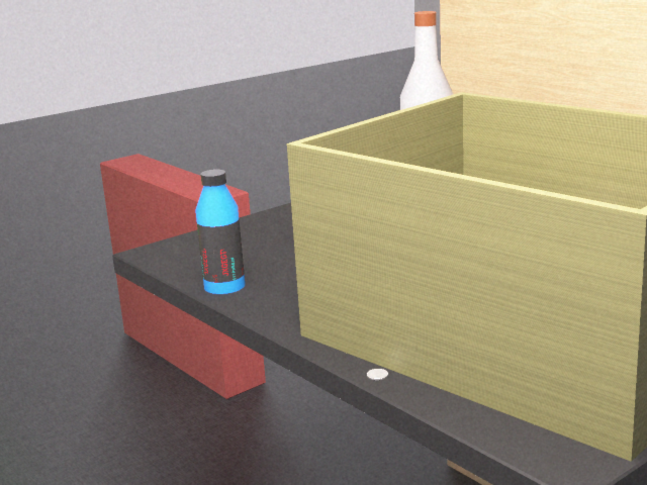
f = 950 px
Input: Next: the bottle seen at column 219, row 235 or the surface at column 44, row 315, which is closer to the camera? Answer in a sentence.
Output: Pretty sure it's the bottle seen at column 219, row 235.
Input: Next: the surface at column 234, row 399 or the surface at column 509, row 385, which is closer to the camera? Answer in a sentence.
Output: Pretty sure it's the surface at column 509, row 385.
Input: Next: the surface at column 396, row 153 or the surface at column 566, row 349, which is closer to the camera? Answer in a sentence.
Output: Pretty sure it's the surface at column 566, row 349.
Input: Find the distance between the surface at column 457, row 224 and the bottle seen at column 219, row 235. Tell me briefly.
Output: Roughly 0.394 m in a straight line.
Input: Could you work out the distance between the surface at column 566, row 349 and the surface at column 396, row 153? Tell me briefly.
Output: Roughly 0.374 m in a straight line.
Input: Estimate how far from the lens the surface at column 457, row 224 is. Tell me briefly.
Output: 0.857 m or so.
Input: Under 0.4 m from the camera, the surface at column 388, row 396? True or false?
Output: False
Input: How far from the surface at column 388, row 396 is the surface at column 234, row 399? Tell me briefly.
Output: Straight line: 1.396 m.
